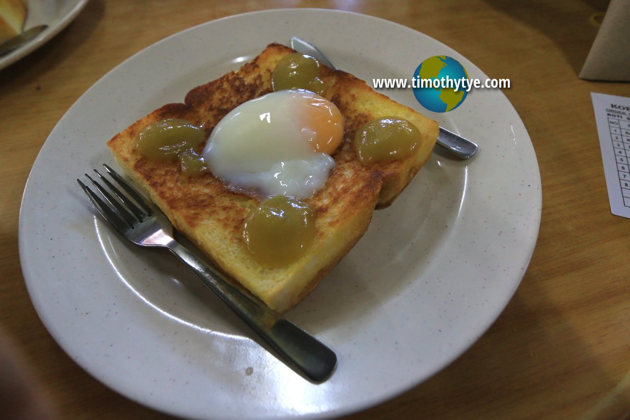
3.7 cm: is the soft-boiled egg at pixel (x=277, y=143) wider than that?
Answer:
yes
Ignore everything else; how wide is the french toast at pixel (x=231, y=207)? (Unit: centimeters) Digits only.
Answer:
13.6
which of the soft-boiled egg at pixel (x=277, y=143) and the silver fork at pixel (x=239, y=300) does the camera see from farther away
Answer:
soft-boiled egg
